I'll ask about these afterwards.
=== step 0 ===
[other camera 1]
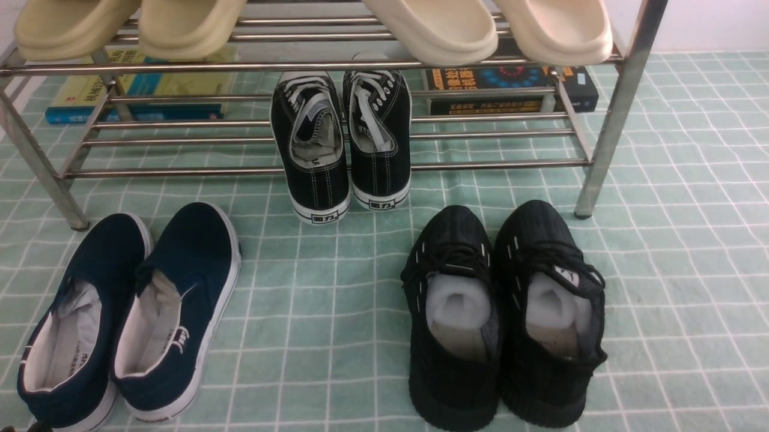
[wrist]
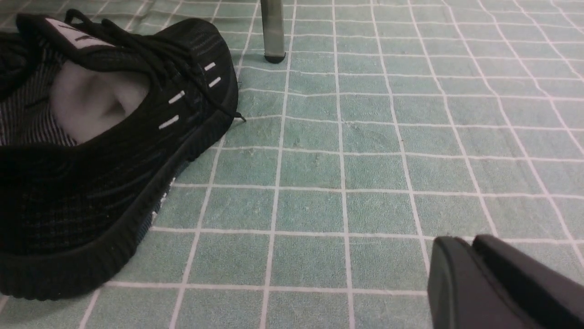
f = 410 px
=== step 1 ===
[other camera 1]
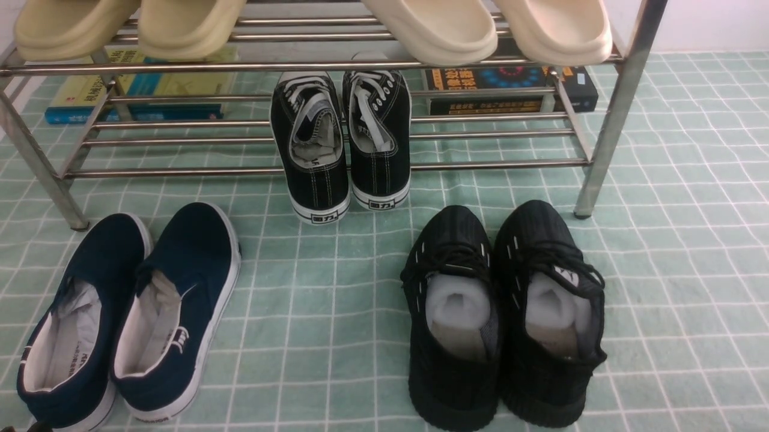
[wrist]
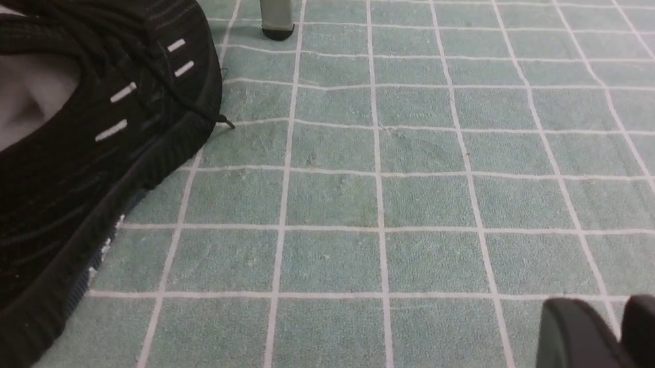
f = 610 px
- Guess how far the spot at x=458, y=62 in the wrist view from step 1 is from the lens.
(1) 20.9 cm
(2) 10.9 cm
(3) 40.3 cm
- 3
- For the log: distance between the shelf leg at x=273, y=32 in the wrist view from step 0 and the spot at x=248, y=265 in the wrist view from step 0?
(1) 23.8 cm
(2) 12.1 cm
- 1
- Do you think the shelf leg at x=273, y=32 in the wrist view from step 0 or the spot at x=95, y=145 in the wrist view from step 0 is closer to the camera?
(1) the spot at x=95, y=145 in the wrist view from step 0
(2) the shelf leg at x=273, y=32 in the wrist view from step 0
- 1
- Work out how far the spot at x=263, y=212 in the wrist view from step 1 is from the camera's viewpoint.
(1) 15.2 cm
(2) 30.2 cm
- 2
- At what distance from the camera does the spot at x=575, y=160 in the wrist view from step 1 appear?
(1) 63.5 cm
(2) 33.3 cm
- 2
